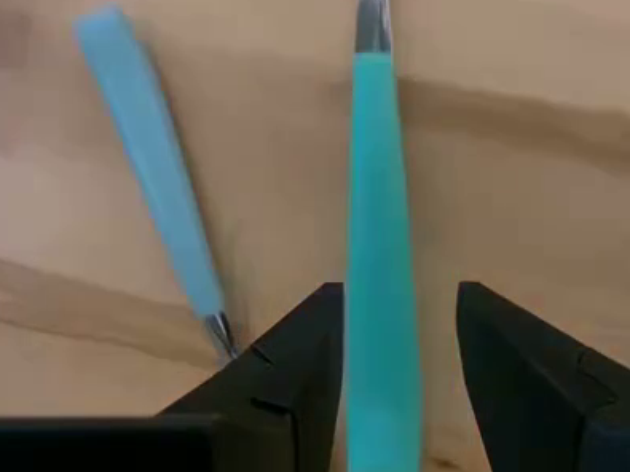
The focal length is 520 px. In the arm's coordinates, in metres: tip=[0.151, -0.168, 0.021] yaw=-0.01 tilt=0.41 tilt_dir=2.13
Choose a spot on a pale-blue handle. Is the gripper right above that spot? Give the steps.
Pale-blue handle: pixel (158, 192)
Spot straight below the gripper: (429, 292)
Gap right in the picture ≈ -0.075 m
Gap up in the picture ≈ 0.026 m
Picture right, in the arm's axes = (cos(yaw), sin(yaw)) = (cos(-0.01), sin(-0.01)) = (1.000, -0.010)
Picture up, in the arm's axes = (-sin(yaw), cos(yaw)) = (0.010, 1.000)
Move = gap right × picture right + gap up × picture up = -0.075 × (1.000, -0.010) + 0.026 × (0.010, 1.000) = (-0.075, 0.027) m
Target = tip + move = (0.151, -0.168) + (-0.075, 0.027) = (0.076, -0.141) m
Length of the move = √((-0.075)² + 0.027²) = 0.080 m
Lined up (within 0.02 m)? 0.080 ≥ 0.02, so no
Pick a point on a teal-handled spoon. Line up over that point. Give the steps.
Teal-handled spoon: pixel (378, 241)
Spot straight below the gripper: (429, 292)
Gap right in the picture ≈ -0.012 m
Gap up in the picture ≈ 0.014 m
Picture right, in the arm's axes = (cos(yaw), sin(yaw)) = (cos(-0.01), sin(-0.01)) = (1.000, -0.010)
Picture up, in the arm's axes = (-sin(yaw), cos(yaw)) = (0.010, 1.000)
Move = gap right × picture right + gap up × picture up = -0.012 × (1.000, -0.010) + 0.014 × (0.010, 1.000) = (-0.012, 0.014) m
Target = tip + move = (0.151, -0.168) + (-0.012, 0.014) = (0.139, -0.154) m
Length of the move = √((-0.012)² + 0.014²) = 0.018 m
Lined up before the move (within 0.02 m)? 0.018 < 0.02, so yes
